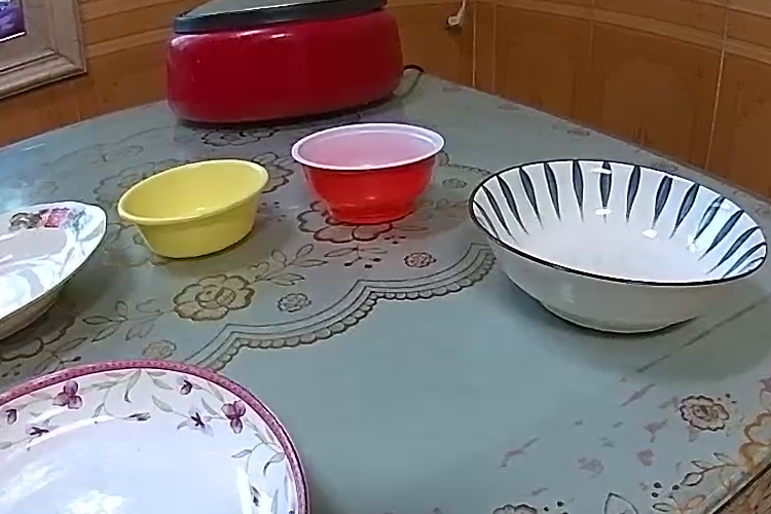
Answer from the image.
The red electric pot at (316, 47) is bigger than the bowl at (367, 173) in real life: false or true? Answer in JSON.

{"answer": "true"}

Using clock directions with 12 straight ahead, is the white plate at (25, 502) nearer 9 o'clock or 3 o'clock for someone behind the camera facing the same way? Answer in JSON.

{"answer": "9 o'clock"}

